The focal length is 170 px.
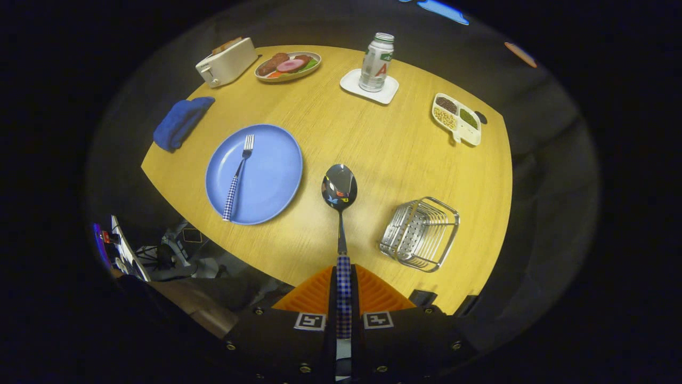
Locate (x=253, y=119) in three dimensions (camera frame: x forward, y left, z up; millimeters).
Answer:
(328, 214, 212)

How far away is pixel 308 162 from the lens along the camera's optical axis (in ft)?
1.039

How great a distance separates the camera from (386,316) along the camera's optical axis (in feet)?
0.204

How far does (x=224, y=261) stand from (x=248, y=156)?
0.999 meters

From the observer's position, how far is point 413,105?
0.364 metres

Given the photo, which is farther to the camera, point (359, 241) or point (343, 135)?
point (343, 135)

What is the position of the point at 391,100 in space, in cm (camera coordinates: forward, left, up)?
(36.3, -11.8, 28.4)

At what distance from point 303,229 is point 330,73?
481 millimetres

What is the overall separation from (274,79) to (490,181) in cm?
64.8

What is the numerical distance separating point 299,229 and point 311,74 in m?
0.475

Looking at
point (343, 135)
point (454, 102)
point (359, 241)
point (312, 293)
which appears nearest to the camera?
point (312, 293)

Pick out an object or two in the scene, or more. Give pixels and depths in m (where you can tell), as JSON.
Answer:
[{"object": "wire cutlery holder", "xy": [421, 233]}, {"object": "fork", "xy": [232, 194], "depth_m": 0.264}, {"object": "blue plate", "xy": [271, 181], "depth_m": 0.299}, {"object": "spoon", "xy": [340, 199], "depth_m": 0.174}, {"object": "folded blue cloth", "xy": [181, 122]}, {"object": "wooden table", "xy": [373, 155], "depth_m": 0.327}]

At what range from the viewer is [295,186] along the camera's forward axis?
0.279 meters

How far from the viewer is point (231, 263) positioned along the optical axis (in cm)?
87.4

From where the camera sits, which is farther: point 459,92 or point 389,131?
point 459,92

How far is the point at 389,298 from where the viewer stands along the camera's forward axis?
0.277 ft

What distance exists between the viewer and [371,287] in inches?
3.96

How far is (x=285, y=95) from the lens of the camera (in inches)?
13.69
